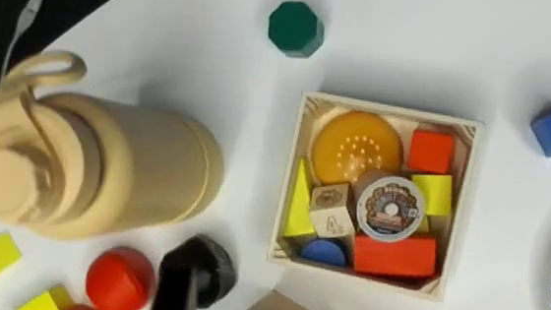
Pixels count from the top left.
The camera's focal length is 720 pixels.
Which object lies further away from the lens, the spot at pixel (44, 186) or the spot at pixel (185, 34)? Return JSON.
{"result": "spot at pixel (185, 34)"}

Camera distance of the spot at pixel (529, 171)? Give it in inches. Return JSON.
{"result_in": 21.0}

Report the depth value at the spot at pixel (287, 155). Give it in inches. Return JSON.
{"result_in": 22.3}

